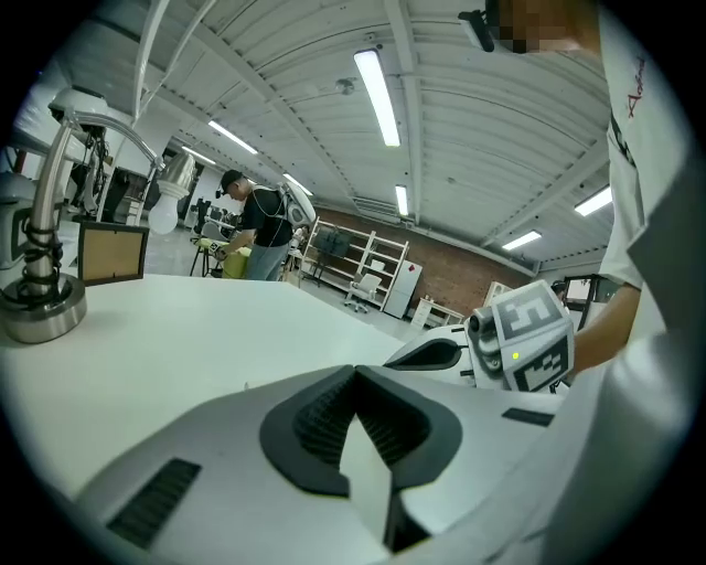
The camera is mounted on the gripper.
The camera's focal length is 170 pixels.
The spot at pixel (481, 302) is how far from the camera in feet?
13.1 feet

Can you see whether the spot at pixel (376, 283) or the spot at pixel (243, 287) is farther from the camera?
the spot at pixel (376, 283)

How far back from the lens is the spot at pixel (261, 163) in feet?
12.7 feet

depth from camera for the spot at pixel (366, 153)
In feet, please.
8.5 feet

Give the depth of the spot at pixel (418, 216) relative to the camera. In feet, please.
13.1 feet

